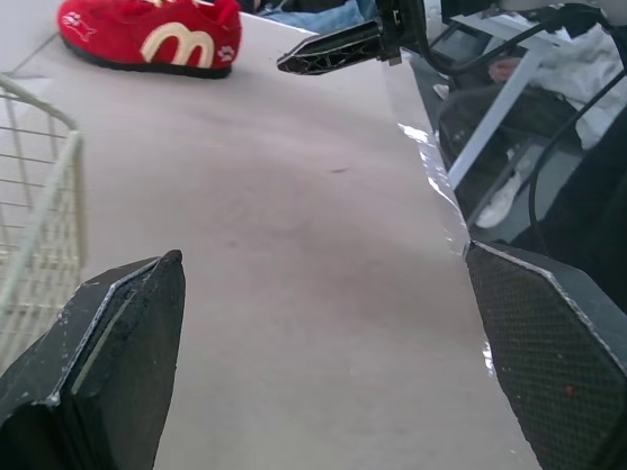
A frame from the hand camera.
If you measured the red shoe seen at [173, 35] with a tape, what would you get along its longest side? 6.1 in
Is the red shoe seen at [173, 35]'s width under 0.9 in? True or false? false
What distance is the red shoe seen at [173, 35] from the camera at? 15.5 in
